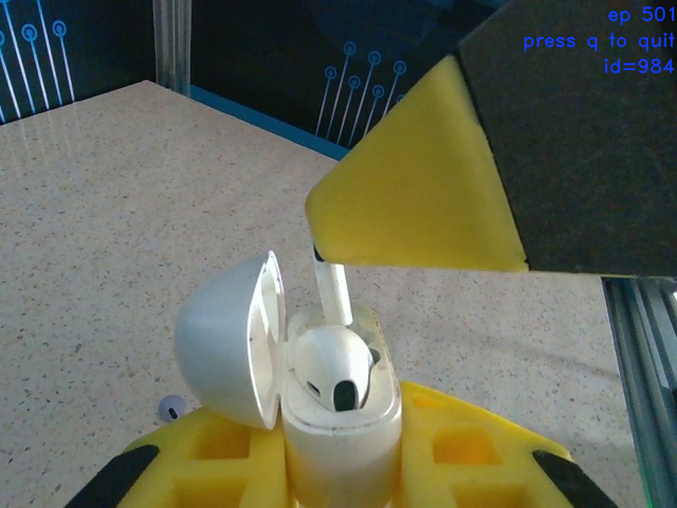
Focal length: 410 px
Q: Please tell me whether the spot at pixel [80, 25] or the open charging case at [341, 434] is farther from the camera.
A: The spot at pixel [80, 25].
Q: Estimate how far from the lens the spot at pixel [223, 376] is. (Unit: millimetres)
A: Approximately 60mm.
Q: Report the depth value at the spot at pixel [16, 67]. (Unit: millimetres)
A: Approximately 451mm.
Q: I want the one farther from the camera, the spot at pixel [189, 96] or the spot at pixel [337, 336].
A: The spot at pixel [189, 96].
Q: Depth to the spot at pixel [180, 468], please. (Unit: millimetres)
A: Approximately 58mm.
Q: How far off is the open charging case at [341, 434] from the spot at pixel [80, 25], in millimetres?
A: Approximately 622mm.
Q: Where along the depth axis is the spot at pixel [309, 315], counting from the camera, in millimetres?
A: Approximately 91mm.
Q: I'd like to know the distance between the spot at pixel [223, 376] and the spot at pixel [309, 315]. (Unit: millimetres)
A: Approximately 33mm.
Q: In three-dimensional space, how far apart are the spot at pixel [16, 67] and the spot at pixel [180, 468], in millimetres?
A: Approximately 568mm.
